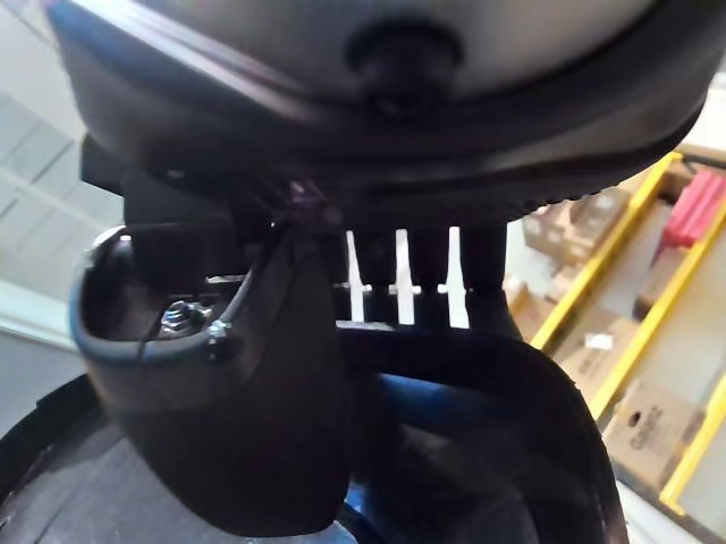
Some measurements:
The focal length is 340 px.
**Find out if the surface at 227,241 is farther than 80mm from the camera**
No.

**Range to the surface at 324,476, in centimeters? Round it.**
8cm.

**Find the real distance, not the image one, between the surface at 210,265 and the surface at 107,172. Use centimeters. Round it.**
Just about 3cm.

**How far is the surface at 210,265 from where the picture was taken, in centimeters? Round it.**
6cm or so.

